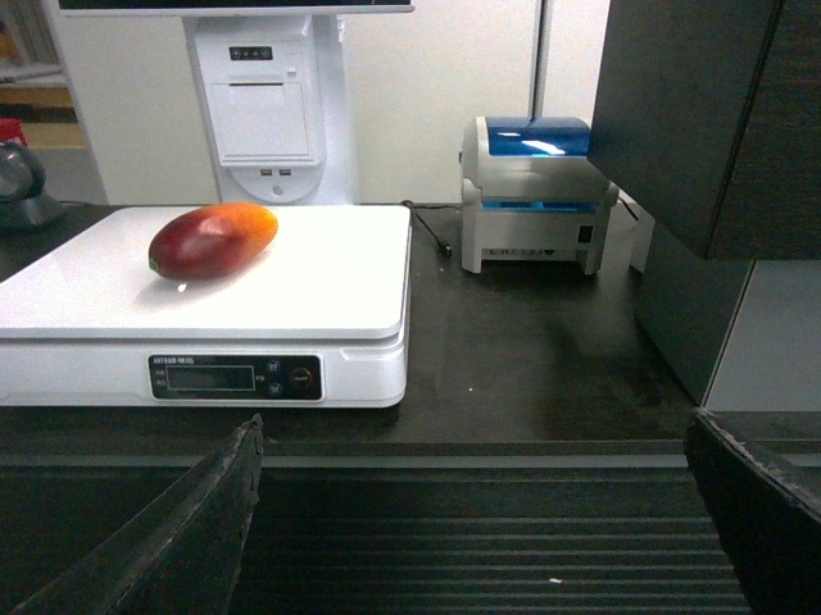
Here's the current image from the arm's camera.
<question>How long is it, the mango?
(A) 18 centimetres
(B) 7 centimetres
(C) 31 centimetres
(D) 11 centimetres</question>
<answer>D</answer>
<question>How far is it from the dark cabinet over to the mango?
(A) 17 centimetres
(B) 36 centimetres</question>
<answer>B</answer>
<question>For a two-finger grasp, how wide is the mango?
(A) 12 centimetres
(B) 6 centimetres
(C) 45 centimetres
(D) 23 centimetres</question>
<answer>B</answer>
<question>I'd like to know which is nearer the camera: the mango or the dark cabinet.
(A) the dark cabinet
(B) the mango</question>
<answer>A</answer>
